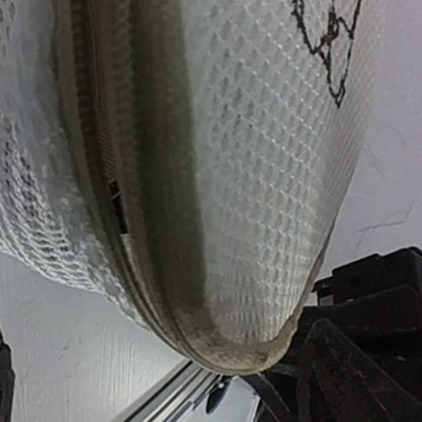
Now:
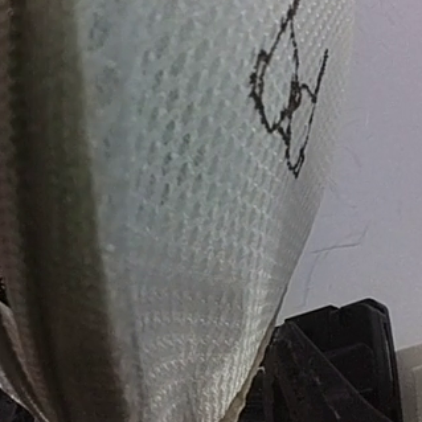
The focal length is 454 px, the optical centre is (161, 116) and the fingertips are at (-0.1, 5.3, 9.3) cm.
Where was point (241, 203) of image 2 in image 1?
[289, 113]
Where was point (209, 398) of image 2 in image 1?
[266, 309]
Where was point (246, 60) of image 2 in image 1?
out of view
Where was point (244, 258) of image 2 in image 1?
[293, 168]
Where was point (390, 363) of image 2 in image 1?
out of view
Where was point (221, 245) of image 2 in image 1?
[273, 150]
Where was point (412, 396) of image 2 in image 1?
out of view
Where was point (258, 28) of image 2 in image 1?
out of view
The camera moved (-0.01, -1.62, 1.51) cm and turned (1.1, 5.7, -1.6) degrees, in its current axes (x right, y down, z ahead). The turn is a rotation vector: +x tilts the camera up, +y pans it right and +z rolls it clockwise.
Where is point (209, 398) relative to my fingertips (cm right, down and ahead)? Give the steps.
In image 1: (266, 309)
Lens distortion: too large to triangulate
Estimated depth ≈ 7.8 cm
Right of the camera ≈ 1.0 cm
Down from the camera ≈ 5.7 cm
Offset = (right, down, depth) - fingertips = (1.0, 5.7, 7.8) - (-0.1, 5.3, 9.3) = (1.1, 0.4, -1.5) cm
Would the fingertips close on that exact spot? yes
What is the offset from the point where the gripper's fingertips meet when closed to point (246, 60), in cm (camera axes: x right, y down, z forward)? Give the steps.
In image 1: out of view, so can't triangulate
Estimated depth ≈ 7.3 cm
Right of the camera = (x - centre x) * depth / focal length = (246 - 161) * 7.3 / 454 = 1.4 cm
Down from the camera = (y - centre y) * depth / focal length = (60 - 116) * 7.3 / 454 = -0.9 cm
Offset = (right, down, depth) - fingertips = (1.4, -0.9, 7.3) - (-0.1, 5.3, 9.3) = (1.5, -6.2, -2.0) cm
Would the fingertips close on that exact spot? no
